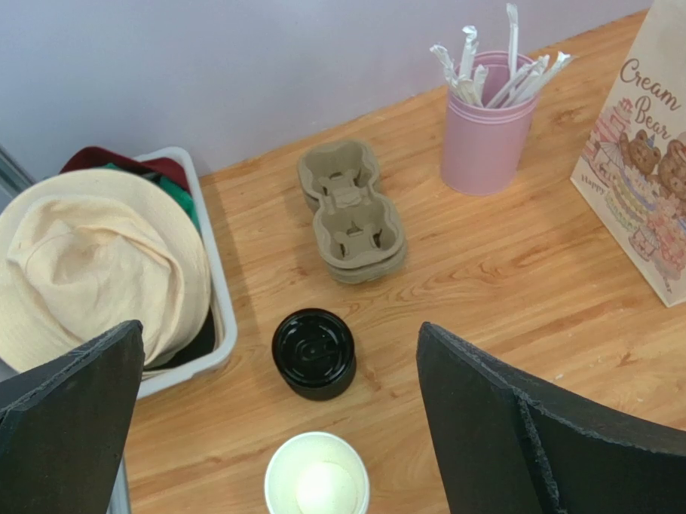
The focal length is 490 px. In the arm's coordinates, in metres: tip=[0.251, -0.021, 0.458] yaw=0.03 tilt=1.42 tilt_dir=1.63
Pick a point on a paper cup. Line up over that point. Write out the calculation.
Paper cup: pixel (316, 477)
Where the gripper would land: (360, 488)
Gap right in the image ≈ -0.047 m
Gap up in the image ≈ 0.019 m
Image right, in the arm's axes = (cos(yaw), sin(yaw)) = (cos(0.03), sin(0.03)) = (1.000, 0.030)
Image up, in the arm's axes = (-sin(yaw), cos(yaw)) = (-0.030, 1.000)
Move = gap right * image right + gap up * image up = -0.047 * (1.000, 0.030) + 0.019 * (-0.030, 1.000) = (-0.048, 0.018) m
Goal = tip + move = (0.251, -0.021) + (-0.048, 0.018) = (0.203, -0.003) m
Length of the move = sqrt((-0.048)^2 + 0.018^2) = 0.051 m
Lined up already (within 0.02 m)? 0.051 >= 0.02, so no
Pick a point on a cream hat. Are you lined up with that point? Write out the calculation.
Cream hat: pixel (91, 262)
Where the gripper would land: (360, 488)
Gap right in the image ≈ -0.257 m
Gap up in the image ≈ 0.213 m
Image right, in the arm's axes = (cos(yaw), sin(yaw)) = (cos(0.03), sin(0.03)) = (1.000, 0.030)
Image up, in the arm's axes = (-sin(yaw), cos(yaw)) = (-0.030, 1.000)
Move = gap right * image right + gap up * image up = -0.257 * (1.000, 0.030) + 0.213 * (-0.030, 1.000) = (-0.263, 0.205) m
Goal = tip + move = (0.251, -0.021) + (-0.263, 0.205) = (-0.012, 0.184) m
Length of the move = sqrt((-0.263)^2 + 0.205^2) = 0.333 m
Lined up (within 0.02 m)? 0.333 >= 0.02, so no
